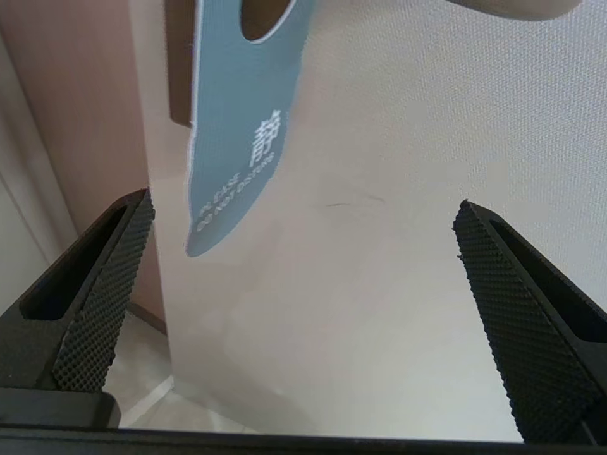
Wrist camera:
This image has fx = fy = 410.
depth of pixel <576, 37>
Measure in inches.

7.4in.

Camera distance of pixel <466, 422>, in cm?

52.0cm.

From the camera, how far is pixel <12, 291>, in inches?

27.1in.

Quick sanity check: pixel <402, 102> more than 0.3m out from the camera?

No.

